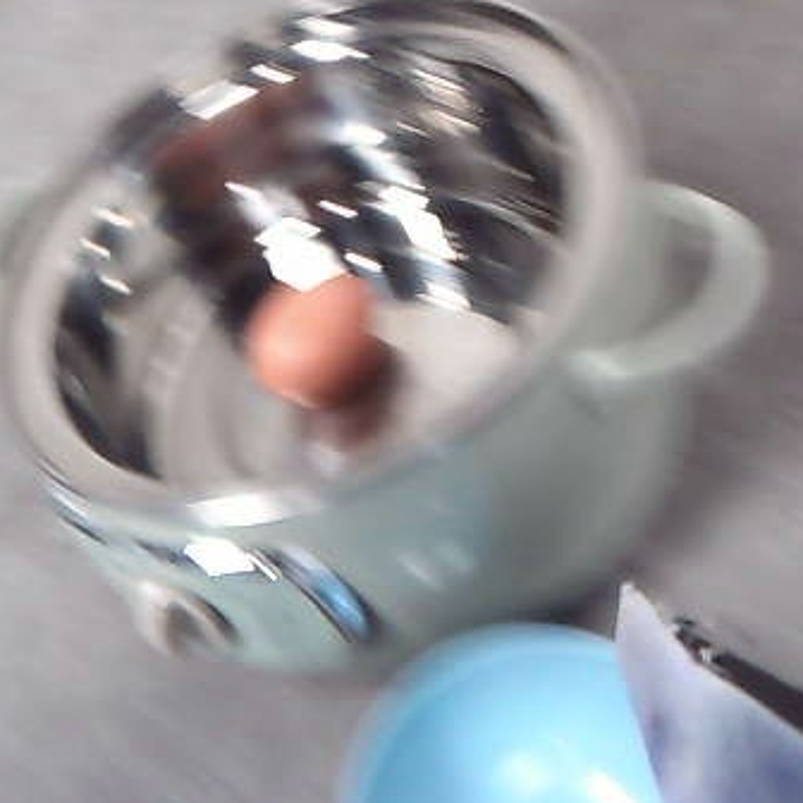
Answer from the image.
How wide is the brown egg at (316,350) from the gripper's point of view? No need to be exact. About 2 in, judging by the image.
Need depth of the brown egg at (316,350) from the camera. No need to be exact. Approximately 16 in.
